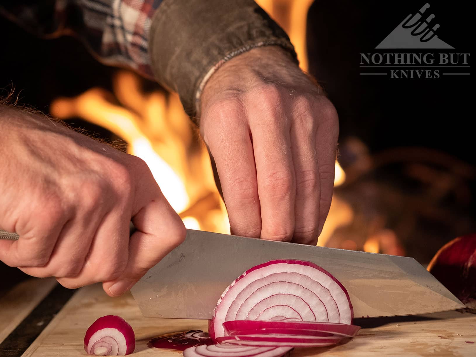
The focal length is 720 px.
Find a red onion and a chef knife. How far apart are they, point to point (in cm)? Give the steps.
Red onion: pixel (282, 296), depth: about 39.8 cm
Chef knife: pixel (236, 254), depth: about 41.3 cm
Offset across the image: about 3.3 cm
Depth offset = 41.3 - 39.8 = 1.5 cm
Distance = sqrt(offset across the image^2 + depth offset^2) = sqrt(3.3^2 + 1.5^2) = 3.6 cm
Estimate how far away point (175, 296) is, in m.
0.419
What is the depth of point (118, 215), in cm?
35.3
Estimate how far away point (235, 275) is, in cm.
41.7
